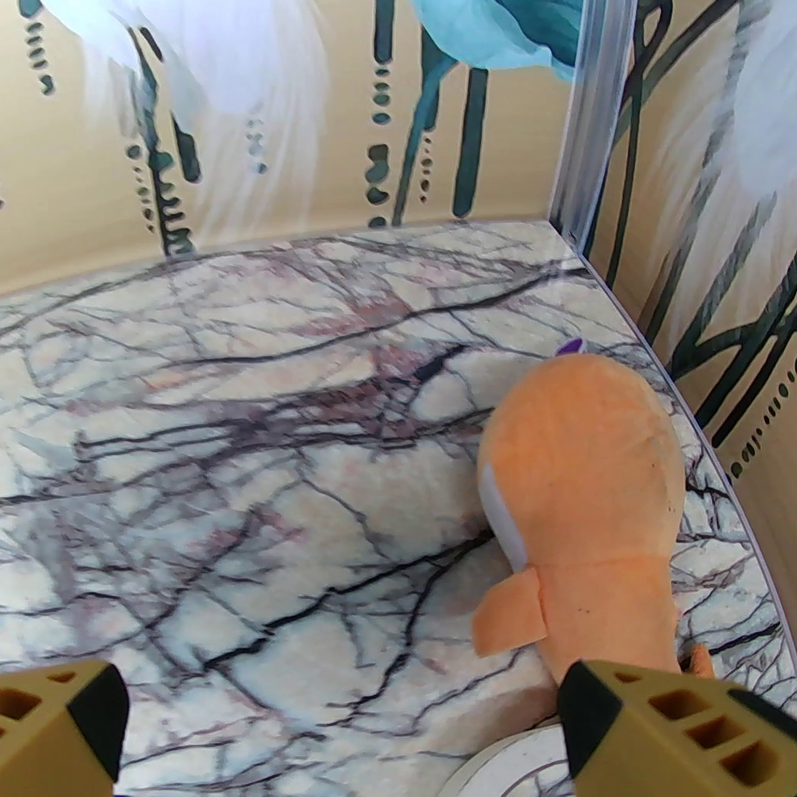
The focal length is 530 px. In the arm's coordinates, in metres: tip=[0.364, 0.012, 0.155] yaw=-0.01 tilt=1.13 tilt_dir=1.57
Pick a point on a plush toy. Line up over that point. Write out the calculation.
Plush toy: pixel (581, 461)
Going straight down, the gripper lands at: (358, 712)
Gap right in the picture ≈ 0.095 m
Gap up in the picture ≈ 0.089 m
Picture right, in the arm's axes = (cos(yaw), sin(yaw)) = (cos(-0.01), sin(-0.01)) = (1.000, -0.010)
Picture up, in the arm's axes = (-sin(yaw), cos(yaw)) = (0.010, 1.000)
Move = gap right × picture right + gap up × picture up = 0.095 × (1.000, -0.010) + 0.089 × (0.010, 1.000) = (0.096, 0.088) m
Target = tip + move = (0.364, 0.012) + (0.096, 0.088) = (0.460, 0.100) m
Length of the move = √(0.096² + 0.088²) = 0.130 m
Lined up already (within 0.02 m)? 0.130 ≥ 0.02, so no
